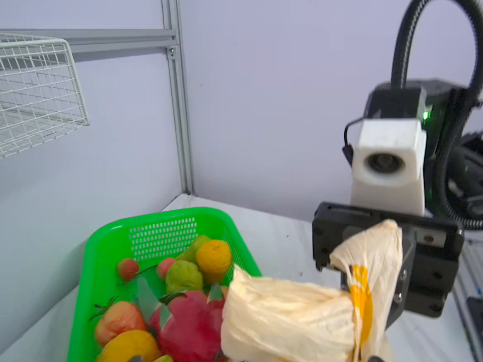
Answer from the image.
Grasp planning: width of the yellow fake fruit at (213, 255) in m? A rough figure will do. Answer in a sentence.

The real-world width of the yellow fake fruit at (213, 255) is close to 0.06 metres.

The bag or the green basket: which one is nearer the camera? Answer in a sentence.

Looking at the bag and the green basket, what sits nearer the lens is the bag.

How far away from the viewer does the yellow fake fruit at (213, 255) sit in m? A rough figure will do. Answer in a sentence.

Relative to the camera, the yellow fake fruit at (213, 255) sits at a depth of 0.50 metres.

